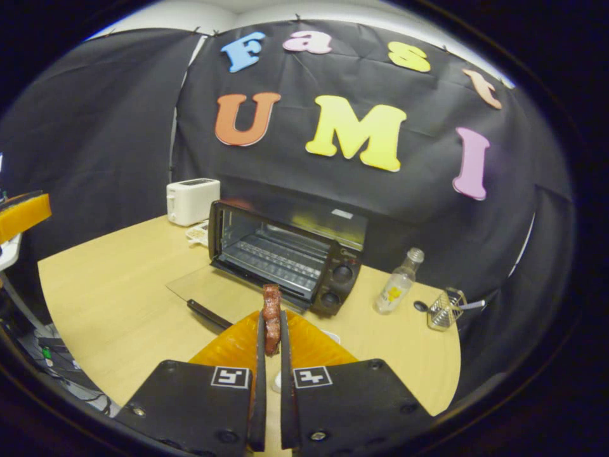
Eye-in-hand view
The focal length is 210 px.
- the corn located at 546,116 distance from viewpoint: Can't see any corn.
- pixel of the desk: 115,298
- toaster position in the image: 192,200
- electric oven (x, y): 283,257
- bottle position in the image: 398,282
